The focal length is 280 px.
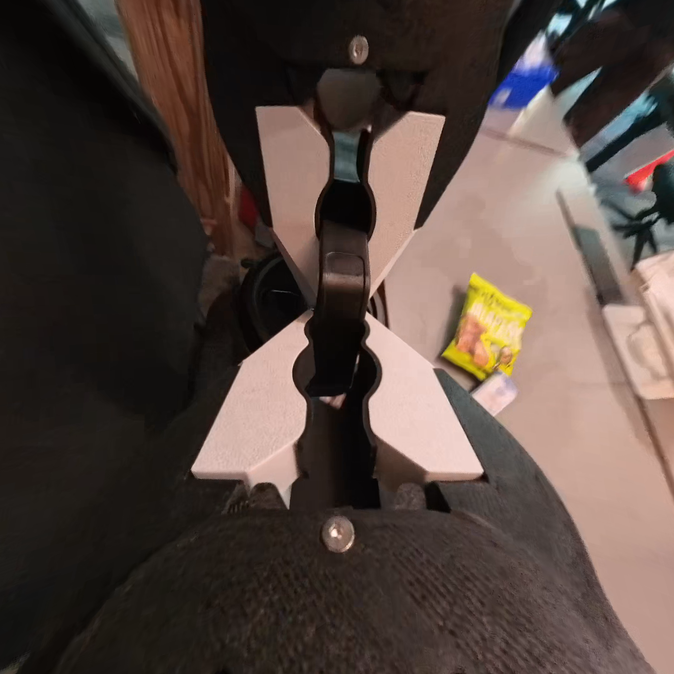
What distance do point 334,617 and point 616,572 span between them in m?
0.711

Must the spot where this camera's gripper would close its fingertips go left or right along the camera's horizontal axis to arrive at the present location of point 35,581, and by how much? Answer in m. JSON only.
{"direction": "left", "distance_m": 0.215}

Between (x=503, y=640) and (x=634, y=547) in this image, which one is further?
(x=634, y=547)

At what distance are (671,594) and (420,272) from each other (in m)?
0.695

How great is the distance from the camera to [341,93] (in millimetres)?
112

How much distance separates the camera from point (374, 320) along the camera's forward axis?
12.0 centimetres

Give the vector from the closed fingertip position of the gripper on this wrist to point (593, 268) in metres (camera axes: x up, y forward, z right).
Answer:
(0.165, 0.584, 0.668)

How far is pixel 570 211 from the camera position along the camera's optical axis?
795mm

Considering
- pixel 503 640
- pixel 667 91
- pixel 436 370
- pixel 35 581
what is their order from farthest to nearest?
pixel 667 91, pixel 35 581, pixel 436 370, pixel 503 640

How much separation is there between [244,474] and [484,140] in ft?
3.357

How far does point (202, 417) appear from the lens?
0.075 meters

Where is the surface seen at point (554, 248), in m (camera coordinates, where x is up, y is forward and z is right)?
(0.224, 0.713, 0.548)

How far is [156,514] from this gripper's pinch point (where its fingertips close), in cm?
11.5

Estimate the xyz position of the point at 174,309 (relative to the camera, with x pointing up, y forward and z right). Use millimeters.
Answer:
(36, 367, -211)

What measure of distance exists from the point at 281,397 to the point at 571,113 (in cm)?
221.0

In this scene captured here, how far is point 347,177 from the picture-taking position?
0.250 metres

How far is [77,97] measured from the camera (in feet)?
0.722

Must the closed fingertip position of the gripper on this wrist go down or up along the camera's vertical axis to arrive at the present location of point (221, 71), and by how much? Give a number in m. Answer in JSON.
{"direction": "up", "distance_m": 0.067}

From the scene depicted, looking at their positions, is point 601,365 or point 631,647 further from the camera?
point 601,365

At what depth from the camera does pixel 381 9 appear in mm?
78

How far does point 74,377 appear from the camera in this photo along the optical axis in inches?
8.96

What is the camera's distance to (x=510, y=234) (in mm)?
679

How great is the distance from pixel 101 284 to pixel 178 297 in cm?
12.7

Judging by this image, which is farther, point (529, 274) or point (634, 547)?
point (529, 274)

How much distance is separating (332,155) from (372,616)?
0.409ft

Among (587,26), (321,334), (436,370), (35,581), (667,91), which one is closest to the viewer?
(436,370)

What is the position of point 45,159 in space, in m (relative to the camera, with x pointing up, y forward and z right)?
(0.124, 0.198, -0.204)
